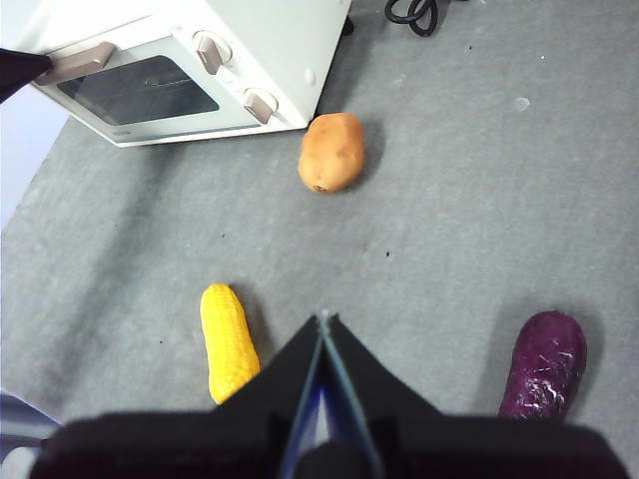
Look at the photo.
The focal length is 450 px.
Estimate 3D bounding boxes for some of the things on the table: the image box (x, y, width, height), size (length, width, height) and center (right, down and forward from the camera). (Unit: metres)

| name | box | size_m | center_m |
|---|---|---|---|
| orange potato | [299, 113, 65, 80] | [0.078, 0.053, 0.056] | [0.020, -0.079, 0.452] |

